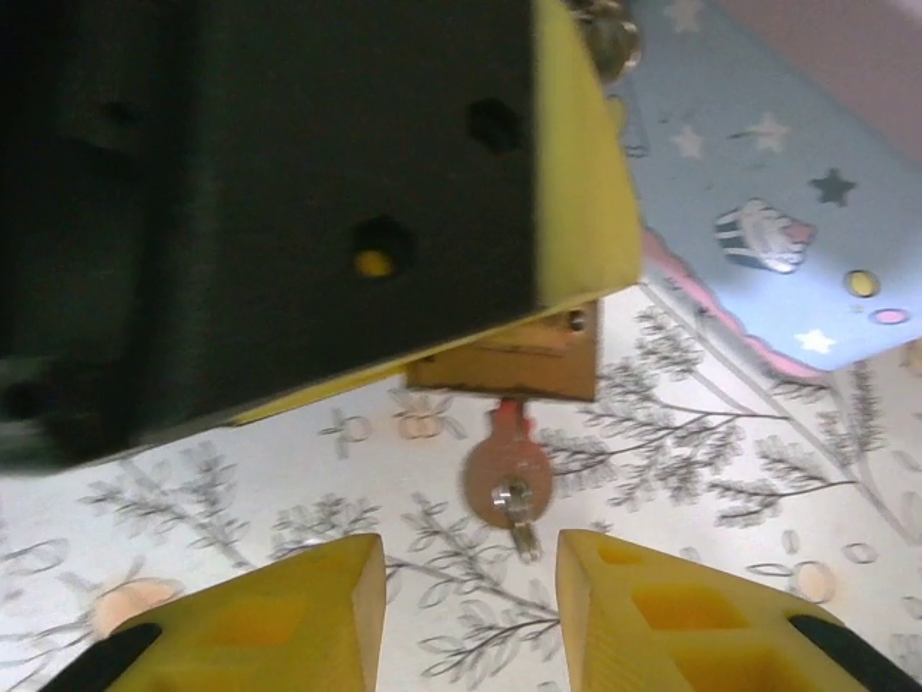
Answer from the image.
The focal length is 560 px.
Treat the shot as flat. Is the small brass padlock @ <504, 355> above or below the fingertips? above
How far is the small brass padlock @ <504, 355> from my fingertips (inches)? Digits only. 1.5
